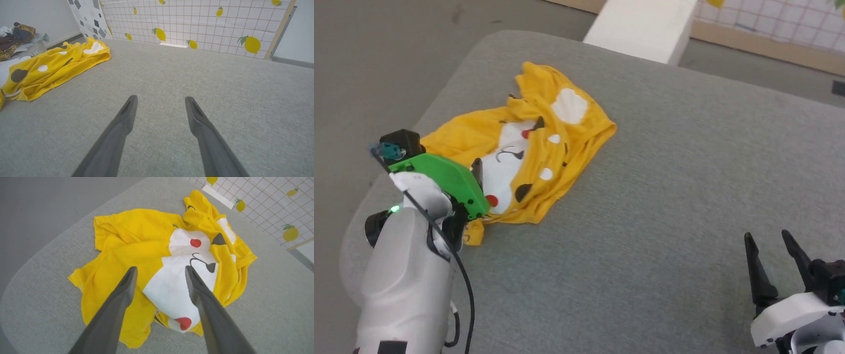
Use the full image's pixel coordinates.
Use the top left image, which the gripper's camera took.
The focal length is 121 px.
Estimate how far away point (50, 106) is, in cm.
21.5
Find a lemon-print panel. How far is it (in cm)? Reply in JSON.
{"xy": [221, 22], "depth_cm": 65.4}
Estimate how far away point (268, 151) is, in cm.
12.2
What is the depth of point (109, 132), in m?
0.070
